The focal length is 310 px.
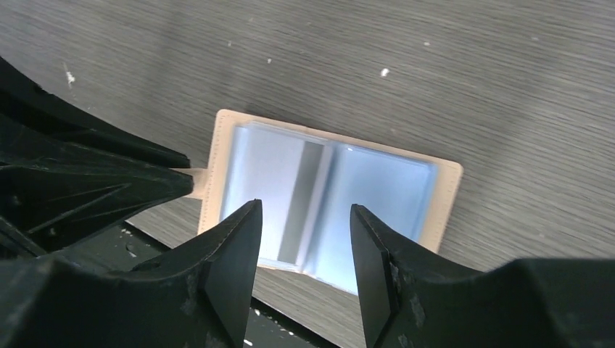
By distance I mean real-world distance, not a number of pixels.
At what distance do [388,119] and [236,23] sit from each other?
12.9 centimetres

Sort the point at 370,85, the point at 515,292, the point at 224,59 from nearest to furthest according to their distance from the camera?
the point at 515,292 → the point at 370,85 → the point at 224,59

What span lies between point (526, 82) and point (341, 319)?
0.632ft

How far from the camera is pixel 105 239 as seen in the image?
288 mm

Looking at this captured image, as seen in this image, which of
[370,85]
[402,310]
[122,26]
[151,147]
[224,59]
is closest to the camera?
[402,310]

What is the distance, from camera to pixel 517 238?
185mm

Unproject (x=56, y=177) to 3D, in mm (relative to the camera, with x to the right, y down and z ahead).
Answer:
(-117, 1, 143)

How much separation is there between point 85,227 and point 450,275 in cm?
18.4

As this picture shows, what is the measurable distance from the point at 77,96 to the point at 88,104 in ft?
0.048

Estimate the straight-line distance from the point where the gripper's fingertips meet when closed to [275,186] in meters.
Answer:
0.060

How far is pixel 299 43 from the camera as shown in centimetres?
21.2

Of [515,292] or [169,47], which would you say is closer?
[515,292]

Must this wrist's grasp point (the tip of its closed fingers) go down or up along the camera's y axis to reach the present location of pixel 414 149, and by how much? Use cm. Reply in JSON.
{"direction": "up", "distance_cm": 3.3}

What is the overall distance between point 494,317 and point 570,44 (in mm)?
195

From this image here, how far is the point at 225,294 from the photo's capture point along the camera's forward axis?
0.089 m

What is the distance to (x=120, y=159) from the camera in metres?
0.157

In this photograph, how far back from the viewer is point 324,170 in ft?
0.669

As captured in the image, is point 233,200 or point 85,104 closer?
point 233,200

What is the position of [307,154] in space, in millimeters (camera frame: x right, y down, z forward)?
(-1, -14, 202)

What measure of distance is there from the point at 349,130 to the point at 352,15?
73 millimetres

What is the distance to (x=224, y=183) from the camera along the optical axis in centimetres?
20.5

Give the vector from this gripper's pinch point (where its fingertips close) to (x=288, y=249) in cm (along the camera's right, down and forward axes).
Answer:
(-1.1, 3.4, 6.5)

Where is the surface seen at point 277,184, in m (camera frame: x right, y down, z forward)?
(-0.021, 0.006, 0.205)

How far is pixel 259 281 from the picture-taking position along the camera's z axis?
0.243 metres

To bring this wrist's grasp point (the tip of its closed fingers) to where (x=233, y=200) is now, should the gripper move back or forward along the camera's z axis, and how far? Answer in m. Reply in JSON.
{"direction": "forward", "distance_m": 0.059}

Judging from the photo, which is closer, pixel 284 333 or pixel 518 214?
pixel 518 214

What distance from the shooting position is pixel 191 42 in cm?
23.7
